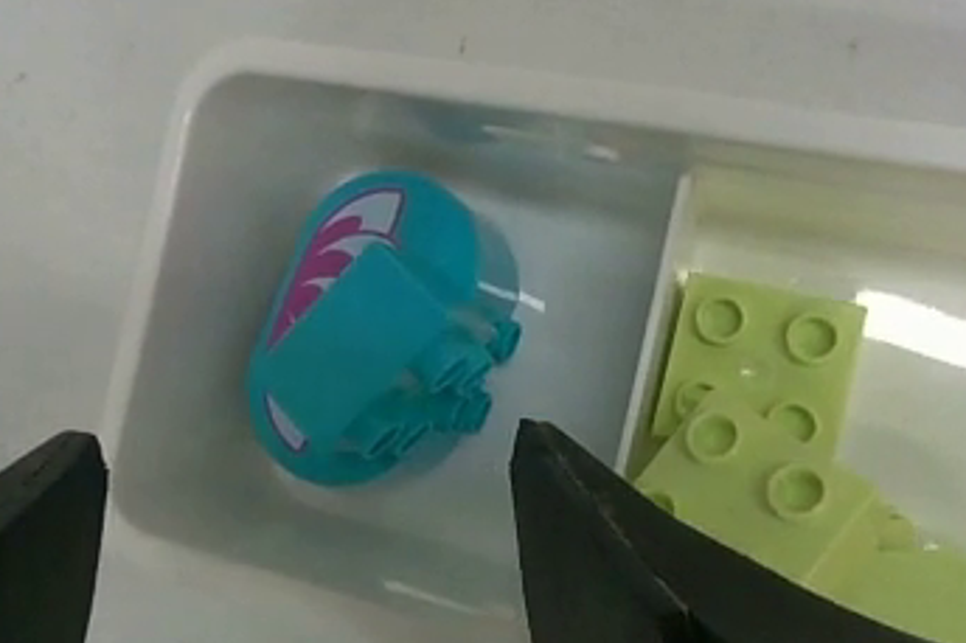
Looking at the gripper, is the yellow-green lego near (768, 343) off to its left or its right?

right

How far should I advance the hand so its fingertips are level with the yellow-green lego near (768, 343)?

0.041 m

